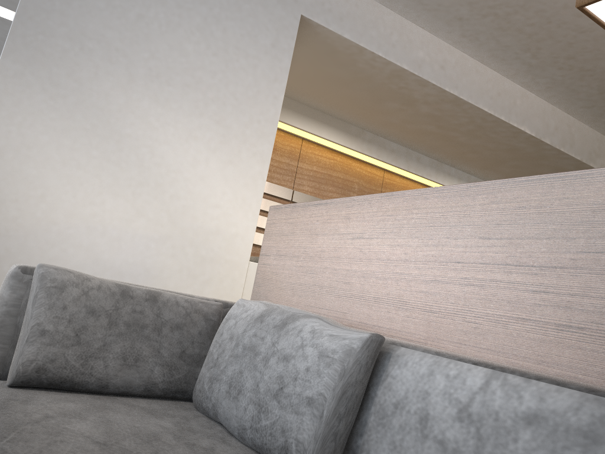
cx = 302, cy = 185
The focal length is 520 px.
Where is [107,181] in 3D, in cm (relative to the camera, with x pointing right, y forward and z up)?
(-84, 224, 2)

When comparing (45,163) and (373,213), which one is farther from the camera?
(45,163)

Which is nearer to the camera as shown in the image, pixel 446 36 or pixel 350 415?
pixel 350 415

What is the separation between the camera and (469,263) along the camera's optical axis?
3.80 feet

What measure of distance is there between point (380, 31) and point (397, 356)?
8.11ft

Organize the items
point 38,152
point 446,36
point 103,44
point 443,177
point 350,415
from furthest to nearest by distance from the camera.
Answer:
point 443,177
point 446,36
point 103,44
point 38,152
point 350,415

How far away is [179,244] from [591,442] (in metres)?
1.93

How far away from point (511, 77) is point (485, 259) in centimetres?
299

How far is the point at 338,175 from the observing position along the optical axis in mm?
4492

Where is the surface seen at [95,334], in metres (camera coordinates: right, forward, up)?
(-0.54, 1.37, -0.39)

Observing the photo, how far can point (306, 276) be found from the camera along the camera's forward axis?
1.69 meters

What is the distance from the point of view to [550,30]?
3.11m

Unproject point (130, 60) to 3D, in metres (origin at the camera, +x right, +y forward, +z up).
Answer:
(-0.77, 2.34, 0.56)

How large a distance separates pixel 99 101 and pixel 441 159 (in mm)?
3362

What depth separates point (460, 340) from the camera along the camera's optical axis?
3.68 ft

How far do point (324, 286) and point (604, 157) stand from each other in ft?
12.3

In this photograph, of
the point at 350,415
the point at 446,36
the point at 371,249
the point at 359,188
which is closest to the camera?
the point at 350,415

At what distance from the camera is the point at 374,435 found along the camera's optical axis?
3.25ft

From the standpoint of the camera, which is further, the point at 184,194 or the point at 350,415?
the point at 184,194

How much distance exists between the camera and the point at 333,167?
447cm

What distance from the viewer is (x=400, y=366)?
3.37 feet

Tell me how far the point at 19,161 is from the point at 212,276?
0.95 m

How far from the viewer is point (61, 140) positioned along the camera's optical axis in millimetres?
2156
